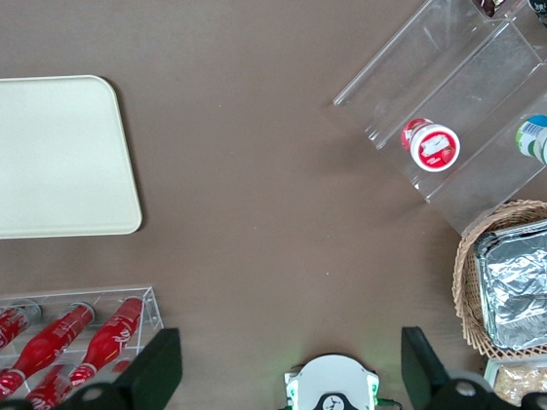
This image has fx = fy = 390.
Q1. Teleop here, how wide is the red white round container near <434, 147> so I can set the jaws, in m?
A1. Maybe 0.048 m.

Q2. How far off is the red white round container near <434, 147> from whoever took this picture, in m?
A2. Roughly 0.429 m.

